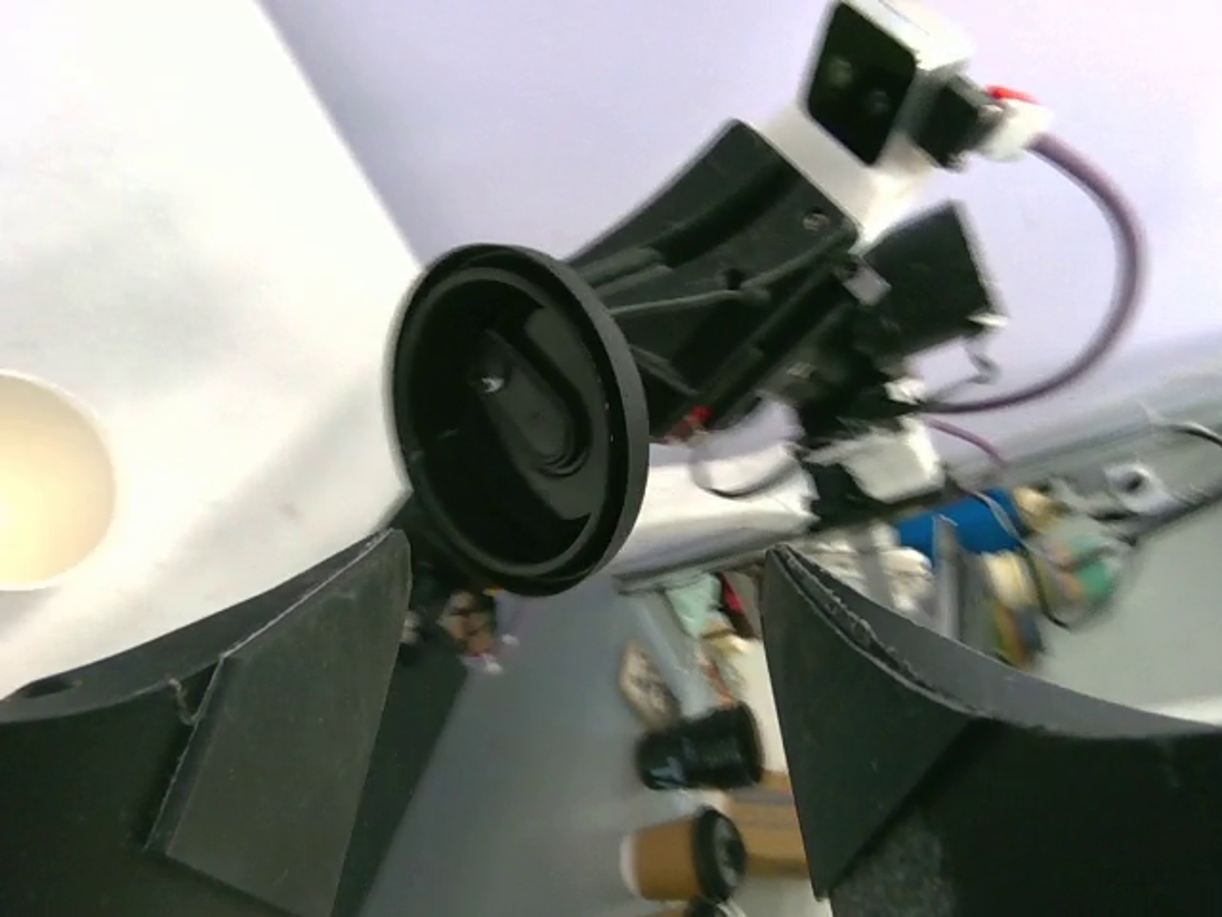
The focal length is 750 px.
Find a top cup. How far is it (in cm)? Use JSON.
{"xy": [58, 469], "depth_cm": 38.2}
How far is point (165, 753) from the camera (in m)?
0.070
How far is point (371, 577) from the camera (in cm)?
12.7
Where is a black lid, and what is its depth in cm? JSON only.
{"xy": [516, 383], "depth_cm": 20.0}
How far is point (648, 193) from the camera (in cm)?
73.8
